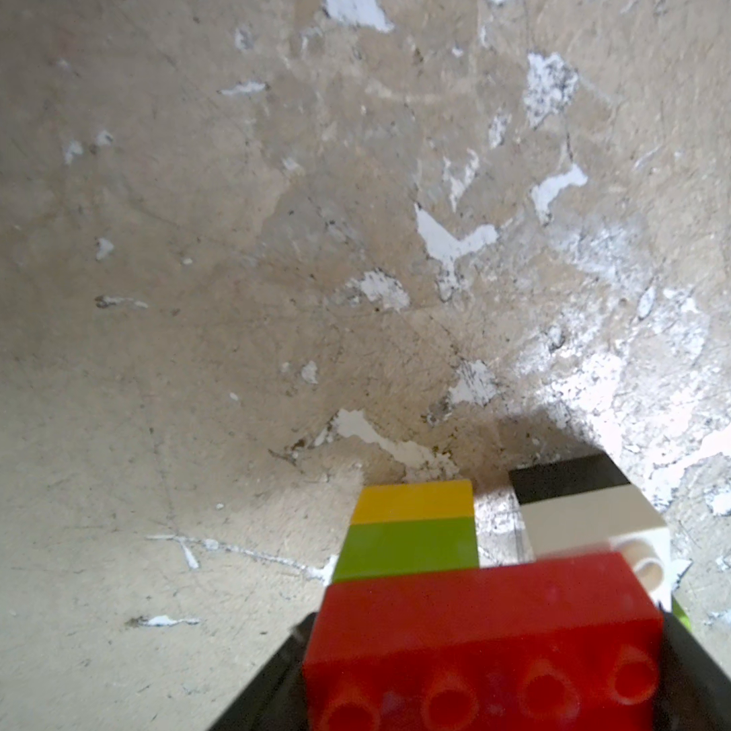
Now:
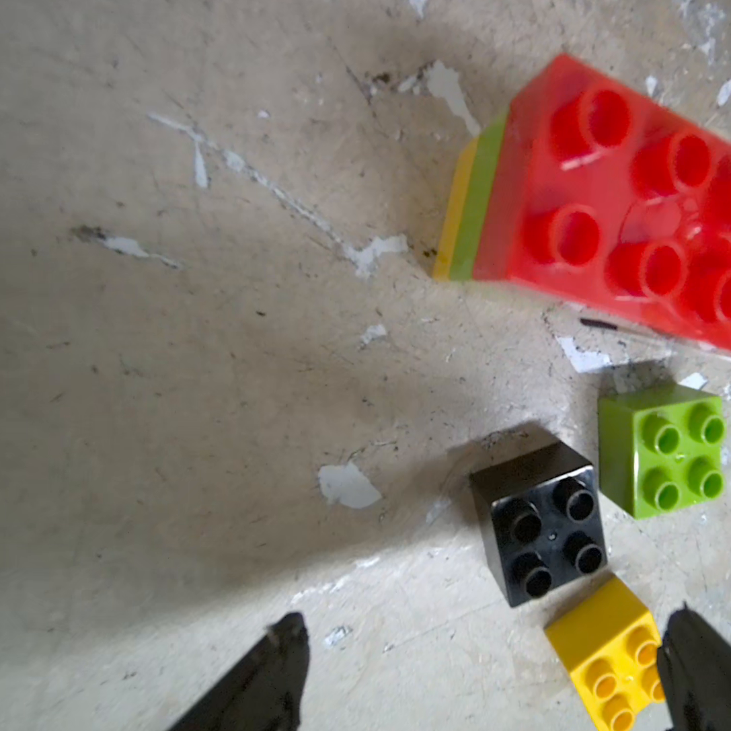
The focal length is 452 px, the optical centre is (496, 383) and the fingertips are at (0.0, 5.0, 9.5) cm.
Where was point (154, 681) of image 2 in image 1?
out of view
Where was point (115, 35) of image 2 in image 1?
[107, 498]
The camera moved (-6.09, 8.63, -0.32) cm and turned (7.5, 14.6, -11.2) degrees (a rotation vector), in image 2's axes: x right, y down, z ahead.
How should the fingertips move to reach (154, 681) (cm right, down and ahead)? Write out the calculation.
Match in image 1: out of view, so can't triangulate
Depth by eye ≈ 11.7 cm
Right of the camera ≈ -8.9 cm
Down from the camera ≈ 7.3 cm
Offset = (right, down, depth) − fingertips = (-8.9, 7.3, 11.7) − (0.0, 5.0, 9.5) = (-8.9, 2.3, 2.2) cm
Would the fingertips close on that exact spot? no
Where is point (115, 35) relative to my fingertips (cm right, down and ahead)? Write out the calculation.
Match in image 1: (107, 498)
Lens distortion: small
Corrected for the turn = (107, 498) rotated by (-7.5, -14.6, 11.2) degrees = (-213, 492)
Parallax in y = 492 − 35 = 457 px
Pixels from centre = 492 − 383 = 109 px
Depth = (focal length × move down − pixels from centre × move ahead) ÷ parallax = (452 × 8.63 − 109 × (-0.32)) ÷ 457 = (3900.76 − (-34.88)) ÷ 457 = 3935.64 ÷ 457 = 8.6 cm
Right of the camera ≈ -7.3 cm
Down from the camera ≈ -6.2 cm
Offset = (right, down, depth) − fingertips = (-7.3, -6.2, 8.6) − (0.0, 5.0, 9.5) = (-7.3, -11.2, -0.9) cm
Would the fingertips close on that exact spot? no
